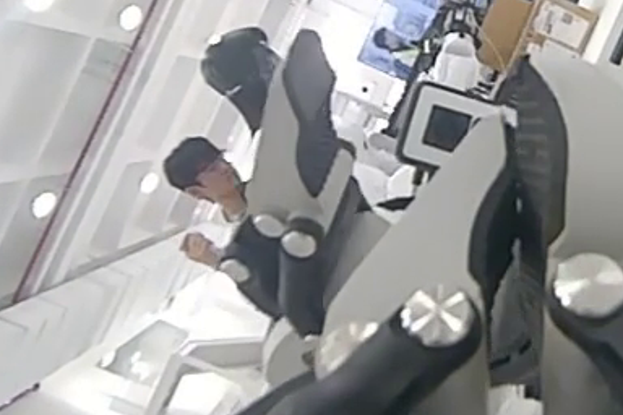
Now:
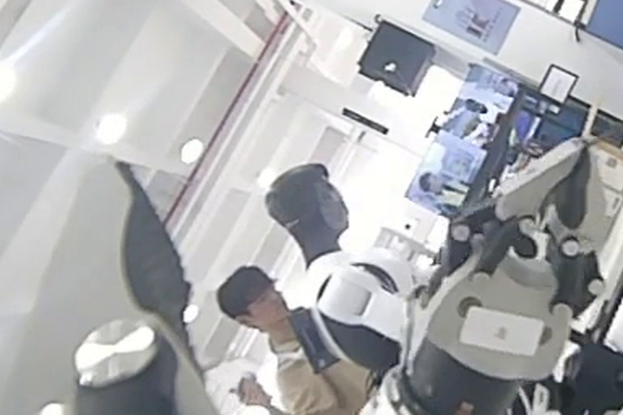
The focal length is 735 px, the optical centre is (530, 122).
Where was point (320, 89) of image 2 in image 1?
out of view
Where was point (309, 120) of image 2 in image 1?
out of view
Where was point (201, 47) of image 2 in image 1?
out of view
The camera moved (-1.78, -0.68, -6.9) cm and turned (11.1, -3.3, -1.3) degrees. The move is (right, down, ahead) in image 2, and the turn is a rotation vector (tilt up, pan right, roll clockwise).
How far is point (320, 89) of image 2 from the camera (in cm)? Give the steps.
Match in image 1: out of view, so can't triangulate
Estimated depth: about 747.3 cm
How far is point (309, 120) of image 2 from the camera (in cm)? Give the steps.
Match in image 1: out of view, so can't triangulate
Estimated depth: about 754.8 cm
